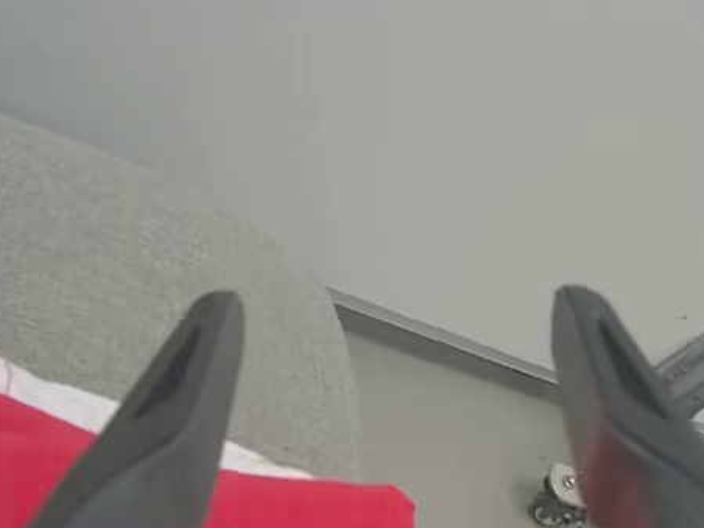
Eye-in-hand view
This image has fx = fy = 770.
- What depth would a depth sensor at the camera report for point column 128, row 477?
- ~0.077 m.
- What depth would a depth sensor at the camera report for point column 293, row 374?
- ~0.322 m.
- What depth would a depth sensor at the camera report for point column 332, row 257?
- ~0.723 m.
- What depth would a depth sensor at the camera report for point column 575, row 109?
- ~0.598 m.
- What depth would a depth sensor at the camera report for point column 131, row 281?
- ~0.297 m.
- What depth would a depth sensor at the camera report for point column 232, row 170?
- ~0.651 m.
